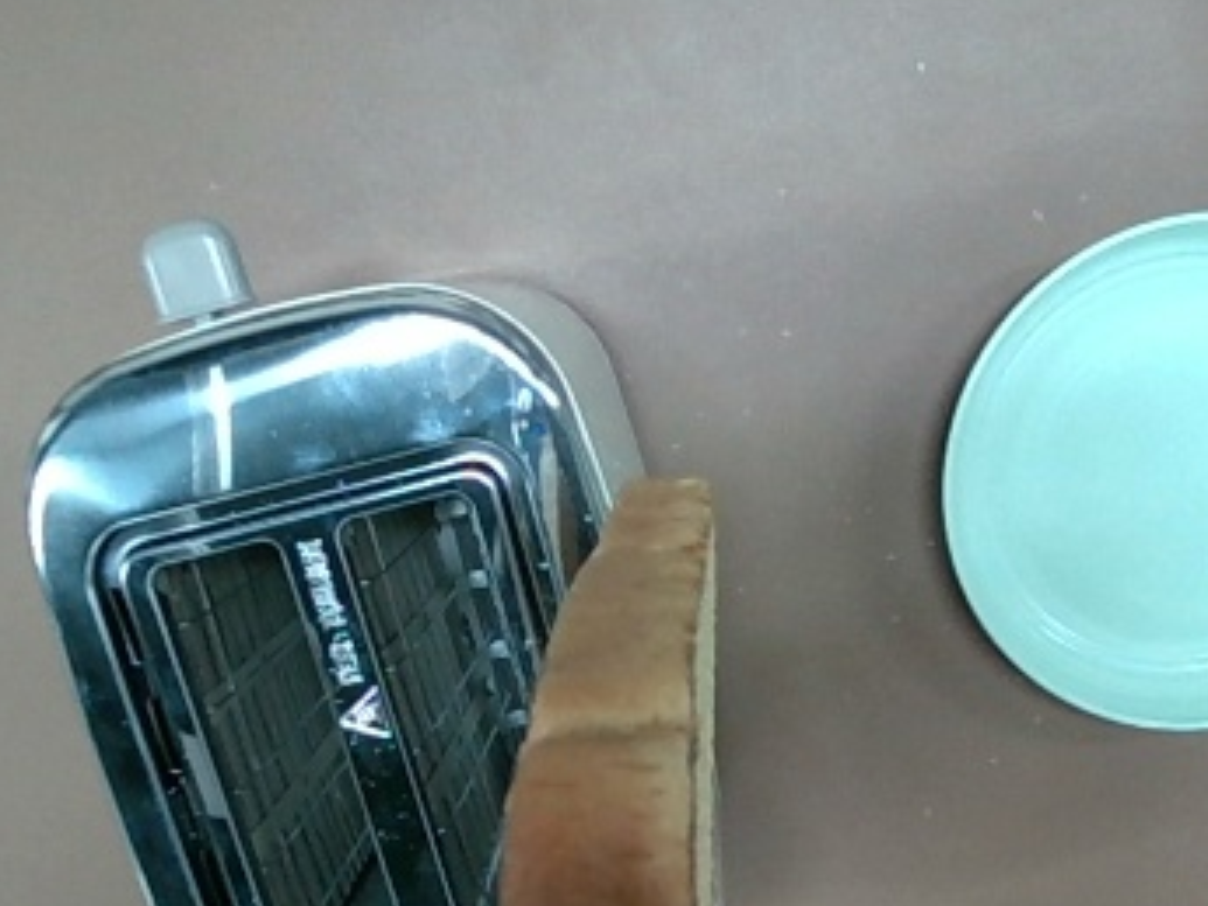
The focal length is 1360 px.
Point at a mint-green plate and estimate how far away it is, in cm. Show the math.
Pixel: (1202, 466)
Edge pixels: (1202, 215), (1202, 725)
Span in pixels = 725 - 215 = 510 px
Physical span ≈ 19.7 cm
Distance from the camera = focal length × physical span / span in pixels = 1360 × 19.7 / 510 = 52.5 cm
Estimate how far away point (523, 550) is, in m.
0.351
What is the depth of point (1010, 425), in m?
0.519
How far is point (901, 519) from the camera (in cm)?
53.7
